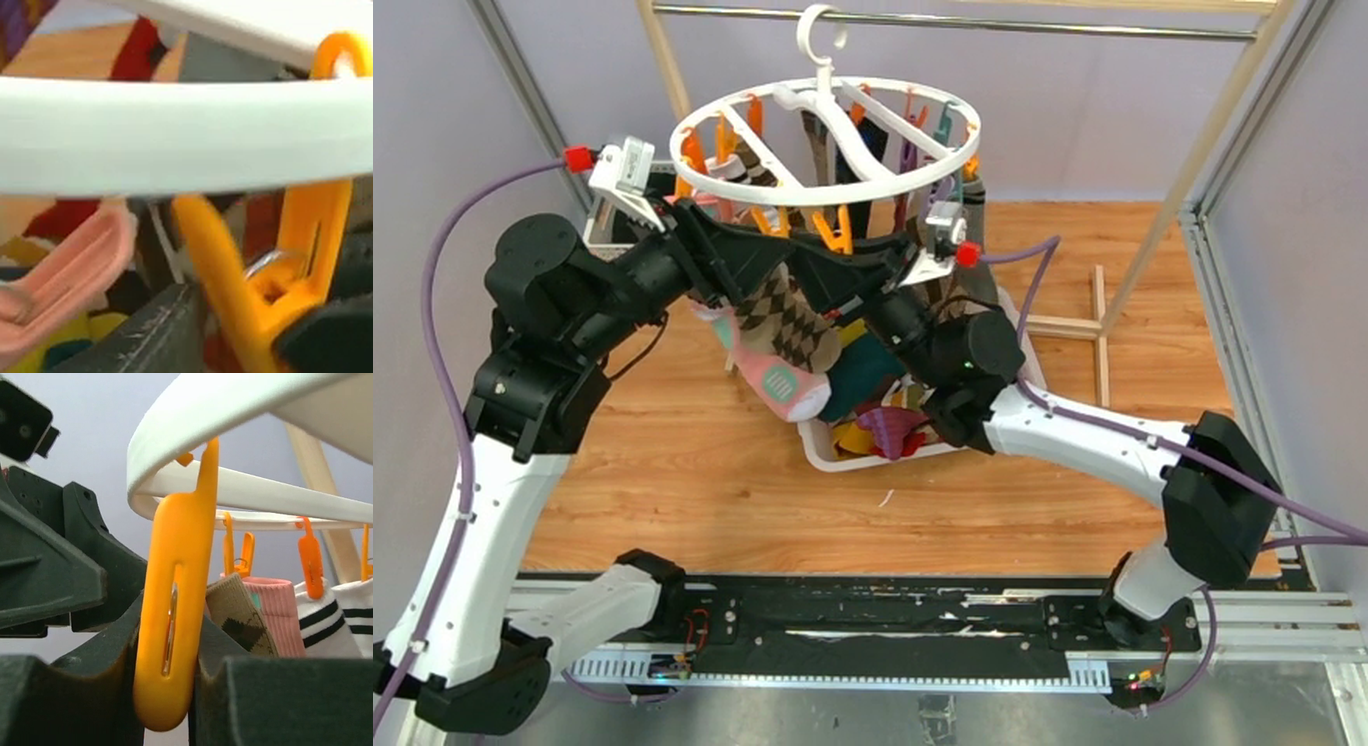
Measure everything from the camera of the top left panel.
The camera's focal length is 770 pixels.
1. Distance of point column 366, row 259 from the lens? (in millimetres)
About 176mm
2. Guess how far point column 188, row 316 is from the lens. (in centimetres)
About 13.8cm
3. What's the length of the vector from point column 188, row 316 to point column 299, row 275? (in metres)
About 0.034m
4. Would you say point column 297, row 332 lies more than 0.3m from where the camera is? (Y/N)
N
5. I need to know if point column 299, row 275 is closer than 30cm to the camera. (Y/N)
Y
